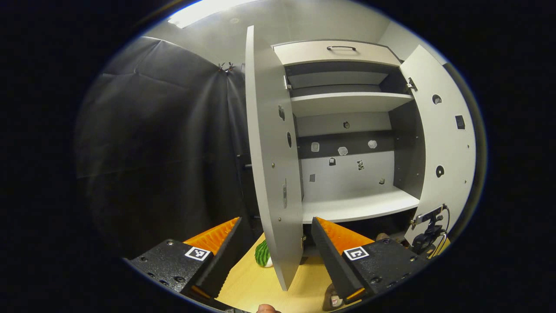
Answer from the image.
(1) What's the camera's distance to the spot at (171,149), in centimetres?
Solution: 40.3 centimetres
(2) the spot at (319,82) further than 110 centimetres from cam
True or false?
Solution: False
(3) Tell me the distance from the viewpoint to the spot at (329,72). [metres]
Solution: 0.439 metres
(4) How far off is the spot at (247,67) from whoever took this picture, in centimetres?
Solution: 15.9 centimetres
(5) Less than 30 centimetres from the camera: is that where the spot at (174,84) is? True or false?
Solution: False
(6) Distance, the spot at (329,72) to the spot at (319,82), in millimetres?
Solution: 101 millimetres
